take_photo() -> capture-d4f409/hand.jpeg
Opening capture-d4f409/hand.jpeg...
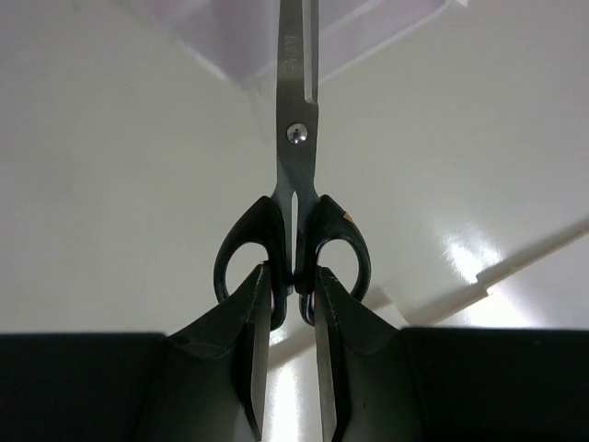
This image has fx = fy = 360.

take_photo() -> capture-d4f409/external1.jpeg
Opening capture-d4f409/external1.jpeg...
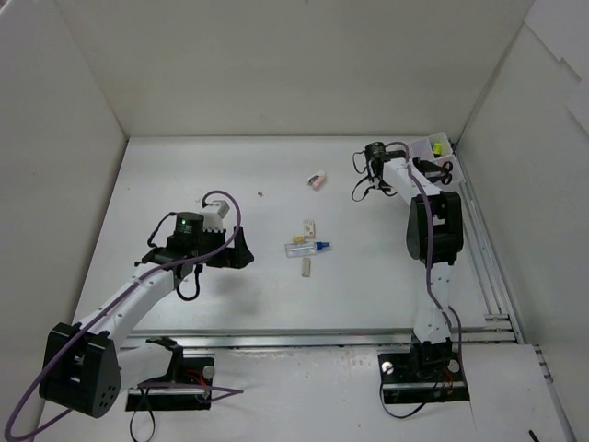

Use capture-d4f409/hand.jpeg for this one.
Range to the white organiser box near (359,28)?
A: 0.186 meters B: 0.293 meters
B

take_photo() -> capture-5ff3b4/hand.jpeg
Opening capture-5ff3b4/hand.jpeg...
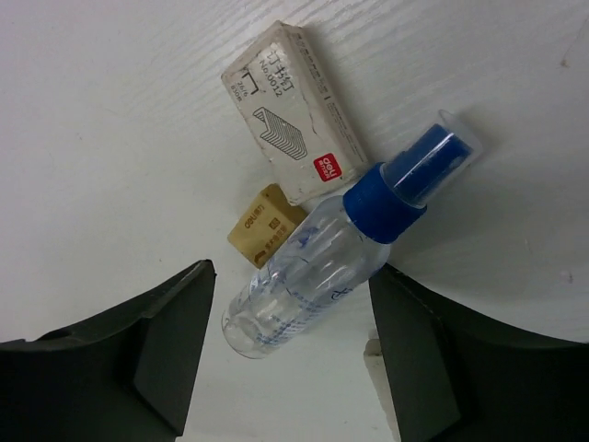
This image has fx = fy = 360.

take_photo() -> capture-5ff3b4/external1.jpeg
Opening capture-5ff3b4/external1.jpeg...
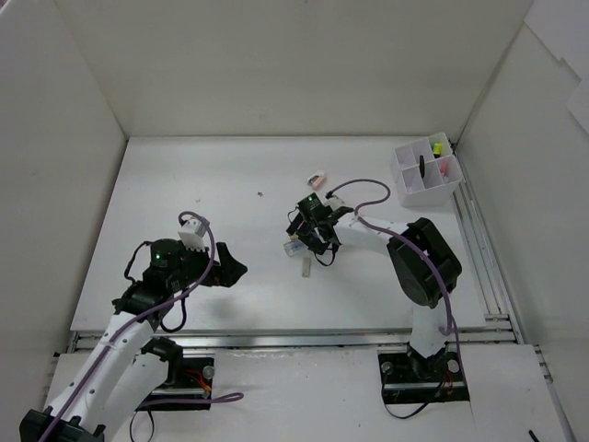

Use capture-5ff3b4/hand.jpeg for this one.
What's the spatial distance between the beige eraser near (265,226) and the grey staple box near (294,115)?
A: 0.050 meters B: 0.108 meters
A

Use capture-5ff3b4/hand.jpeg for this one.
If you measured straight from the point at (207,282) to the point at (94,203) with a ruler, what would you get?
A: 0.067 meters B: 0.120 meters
B

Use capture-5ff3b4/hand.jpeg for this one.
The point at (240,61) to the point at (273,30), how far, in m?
0.016 meters

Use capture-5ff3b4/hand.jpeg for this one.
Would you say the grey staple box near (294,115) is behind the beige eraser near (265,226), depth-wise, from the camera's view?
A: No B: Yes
A

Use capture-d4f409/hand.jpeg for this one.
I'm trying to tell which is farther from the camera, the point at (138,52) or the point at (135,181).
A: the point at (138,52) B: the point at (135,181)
B

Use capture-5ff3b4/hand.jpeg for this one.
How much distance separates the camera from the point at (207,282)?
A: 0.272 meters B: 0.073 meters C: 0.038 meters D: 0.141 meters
D

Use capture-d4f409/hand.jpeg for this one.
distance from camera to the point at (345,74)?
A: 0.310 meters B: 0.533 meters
A

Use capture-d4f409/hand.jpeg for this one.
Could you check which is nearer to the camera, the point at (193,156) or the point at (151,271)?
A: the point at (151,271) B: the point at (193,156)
B

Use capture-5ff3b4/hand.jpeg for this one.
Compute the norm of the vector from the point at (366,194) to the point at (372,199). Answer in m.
0.003 meters

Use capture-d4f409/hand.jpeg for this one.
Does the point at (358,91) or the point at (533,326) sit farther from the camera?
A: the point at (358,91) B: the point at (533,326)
B

